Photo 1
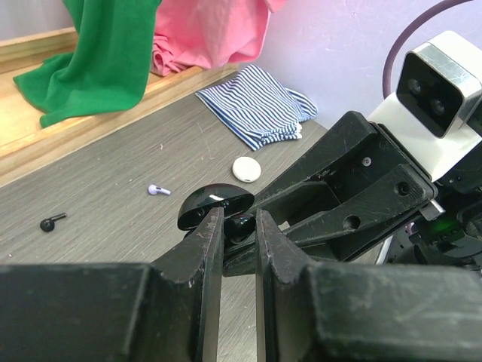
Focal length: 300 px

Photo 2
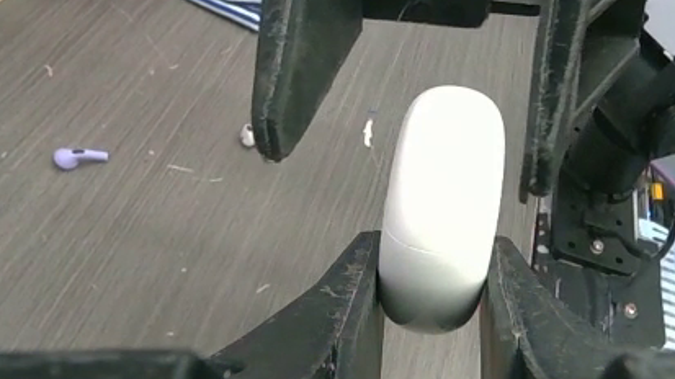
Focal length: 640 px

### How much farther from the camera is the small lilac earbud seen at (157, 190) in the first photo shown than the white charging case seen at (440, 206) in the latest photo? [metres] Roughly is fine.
0.33 metres

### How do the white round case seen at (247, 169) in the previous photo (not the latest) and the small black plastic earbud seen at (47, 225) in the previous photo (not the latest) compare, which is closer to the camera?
The small black plastic earbud

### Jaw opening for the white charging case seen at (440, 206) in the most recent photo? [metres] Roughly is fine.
0.02 metres

